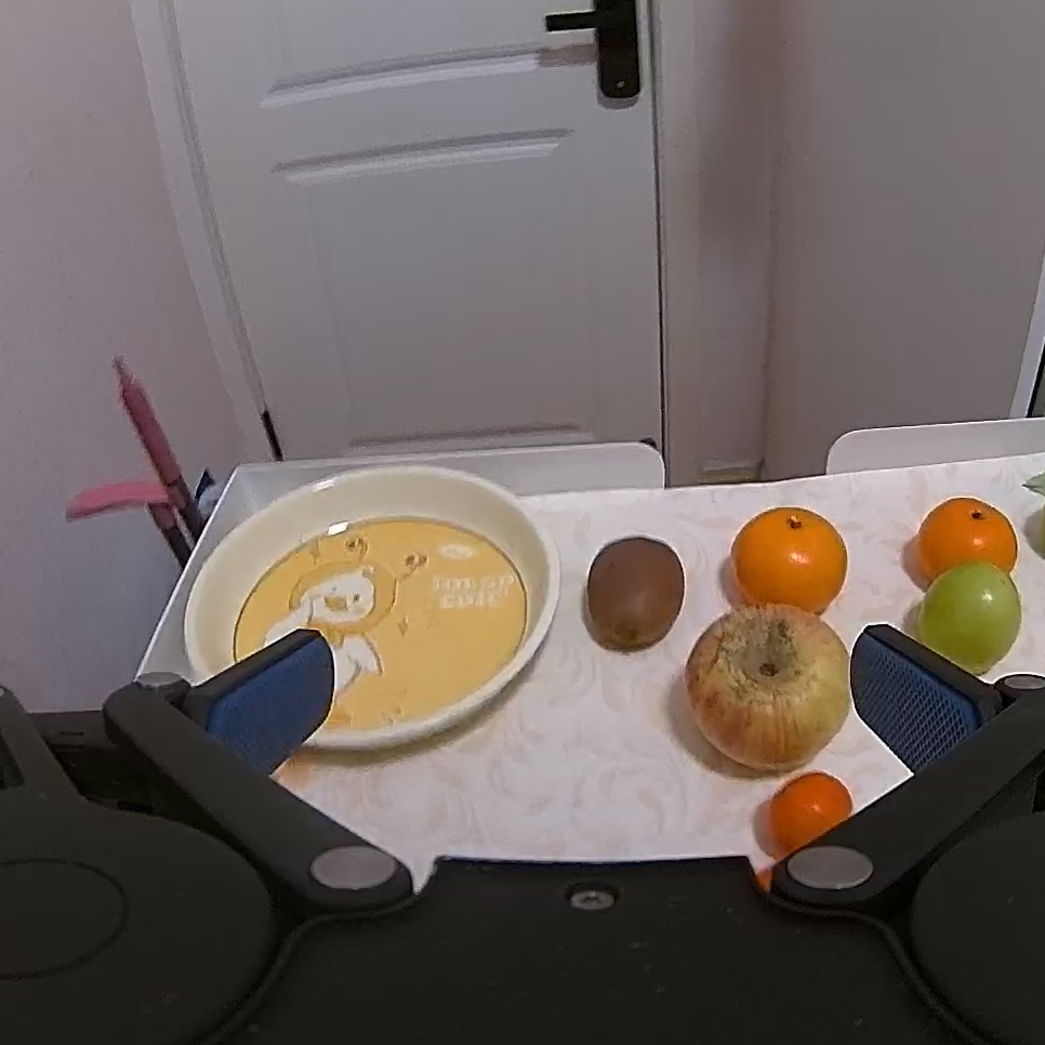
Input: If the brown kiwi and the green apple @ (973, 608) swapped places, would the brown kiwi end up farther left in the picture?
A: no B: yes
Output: A
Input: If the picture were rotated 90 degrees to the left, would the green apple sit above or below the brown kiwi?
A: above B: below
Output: A
